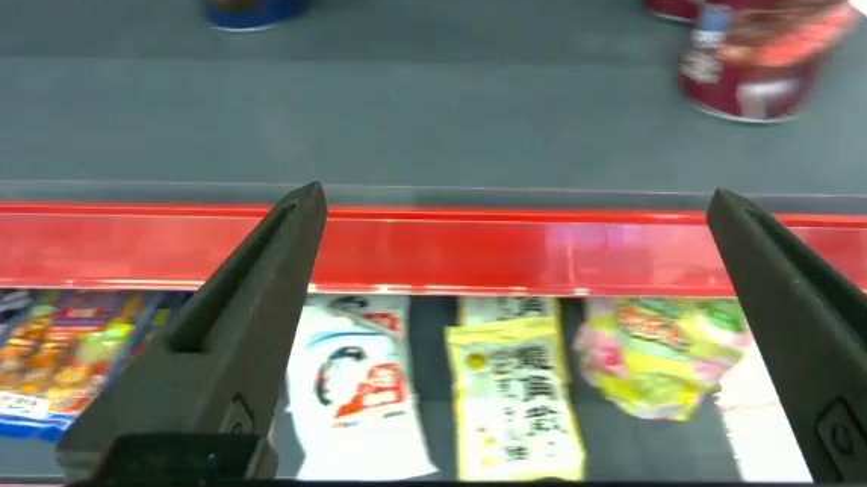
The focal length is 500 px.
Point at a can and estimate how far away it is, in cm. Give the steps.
Location: (778, 14)
Edge pixels: (707, 0), (836, 43)
Span in the image = sqrt((836 - 707)^2 + (43 - 0)^2) = 136 px
Physical span: about 5.9 cm
Depth = focal length * physical span / span in the image = 500 * 5.9 / 136 = 21.7 cm
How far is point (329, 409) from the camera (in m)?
0.514
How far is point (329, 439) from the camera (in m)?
0.497
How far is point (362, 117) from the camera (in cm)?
25.3
